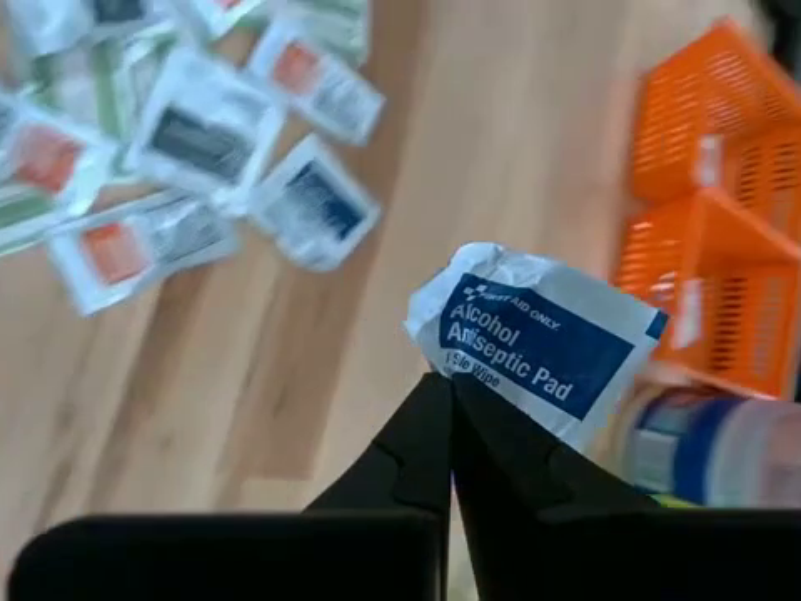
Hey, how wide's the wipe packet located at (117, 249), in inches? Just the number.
1.2
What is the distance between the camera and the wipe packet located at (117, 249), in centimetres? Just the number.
20.4
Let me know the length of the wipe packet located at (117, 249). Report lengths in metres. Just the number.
0.061
